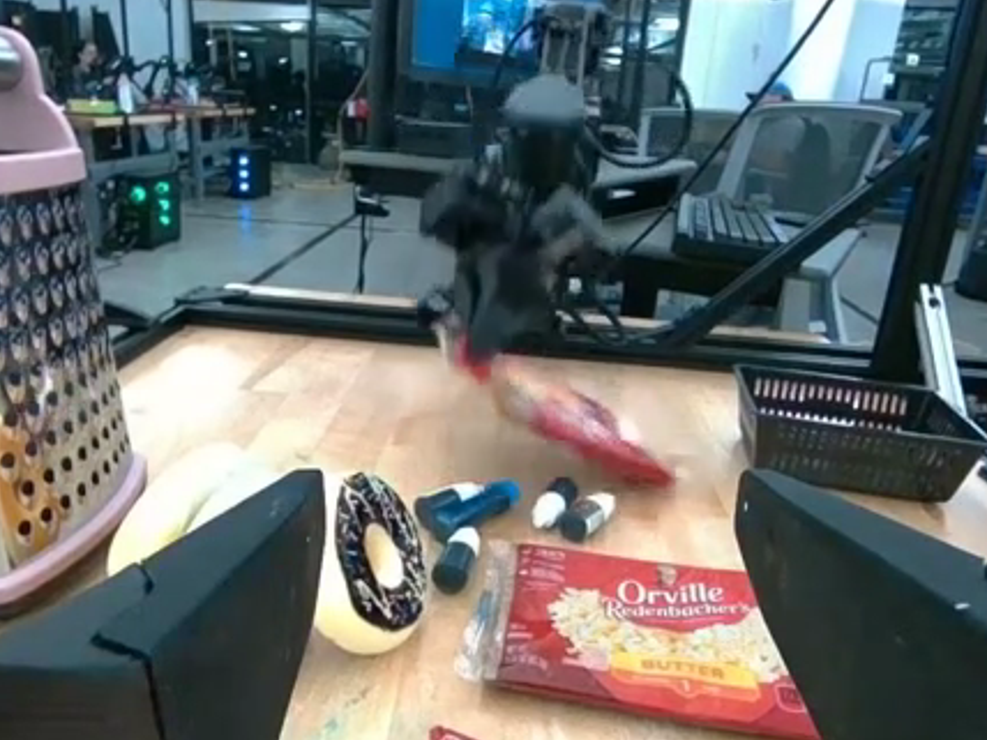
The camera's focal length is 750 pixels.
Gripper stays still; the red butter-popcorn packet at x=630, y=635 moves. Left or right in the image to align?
left
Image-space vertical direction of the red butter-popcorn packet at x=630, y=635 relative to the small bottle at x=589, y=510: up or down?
down
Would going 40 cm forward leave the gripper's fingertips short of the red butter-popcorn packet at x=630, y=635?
No
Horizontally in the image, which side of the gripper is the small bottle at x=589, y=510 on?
right
